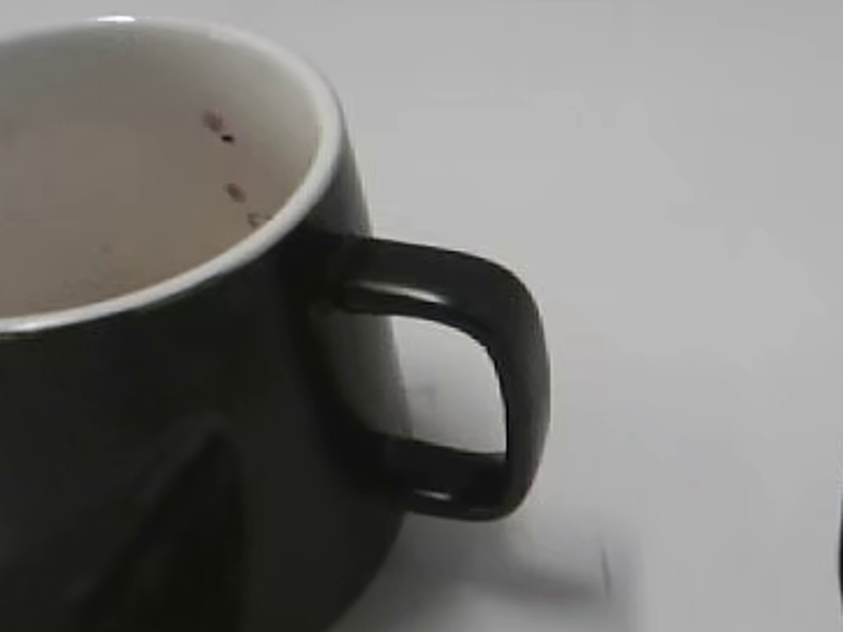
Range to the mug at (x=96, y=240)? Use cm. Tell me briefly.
That's 22.0 cm.

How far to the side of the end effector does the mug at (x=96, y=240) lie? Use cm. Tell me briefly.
8.5 cm to the left or so.

